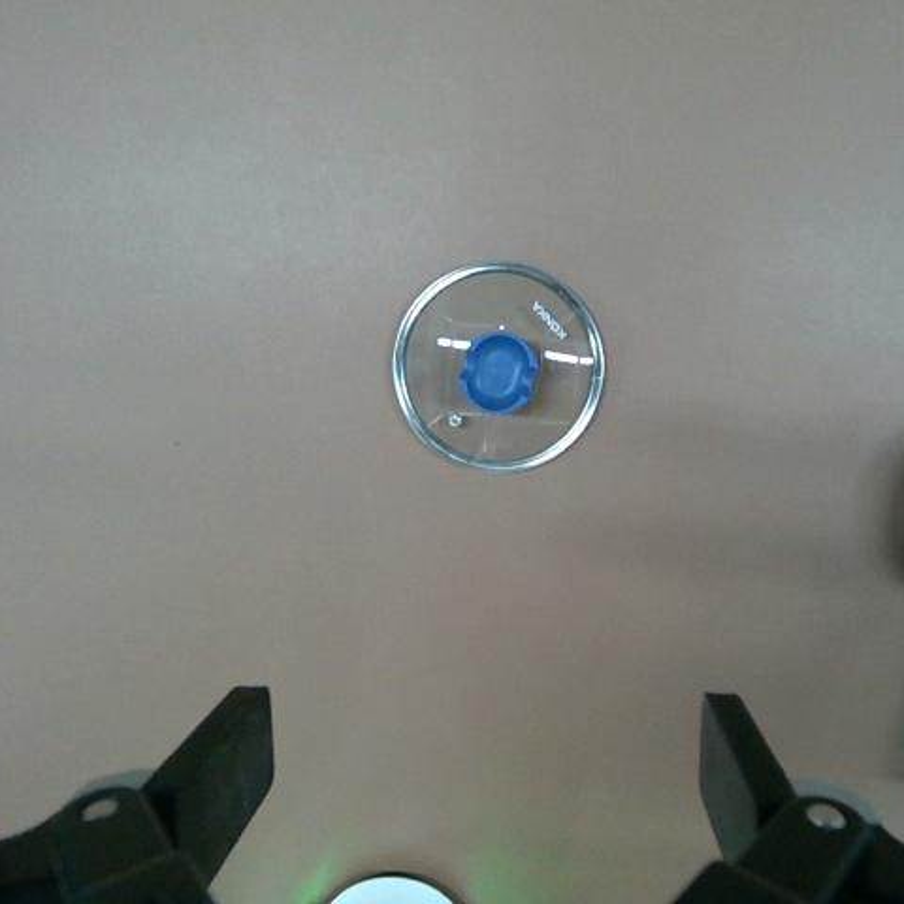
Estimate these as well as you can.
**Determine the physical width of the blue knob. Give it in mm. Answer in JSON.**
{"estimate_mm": 55}

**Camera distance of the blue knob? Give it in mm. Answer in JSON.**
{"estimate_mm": 544}

